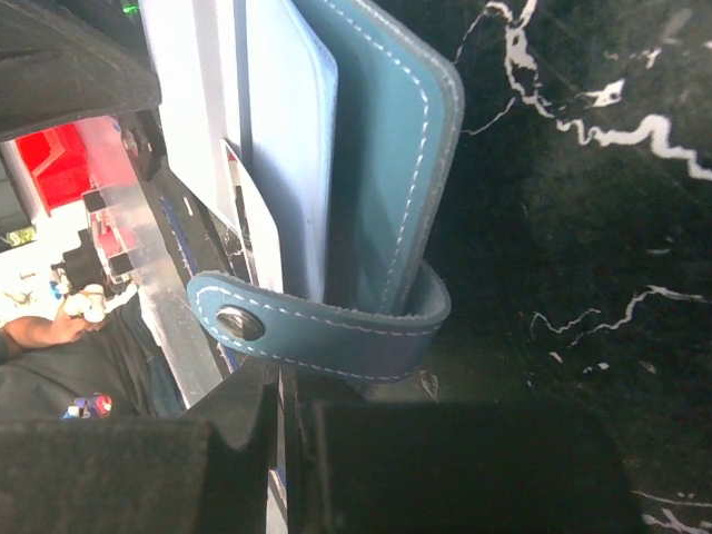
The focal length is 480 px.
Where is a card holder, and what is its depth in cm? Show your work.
Location: (356, 338)
Endpoints: (294, 364), (416, 37)
Apparent span = √((416 − 294)² + (364 − 37)²) = 349 px
Physical span ≈ 5.9 cm
Distance = focal length × physical span ÷ apparent span = 480 × 5.9 ÷ 349 = 8.1 cm
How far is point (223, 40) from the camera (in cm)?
12.4
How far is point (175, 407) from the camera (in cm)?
112.0
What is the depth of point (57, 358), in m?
1.15
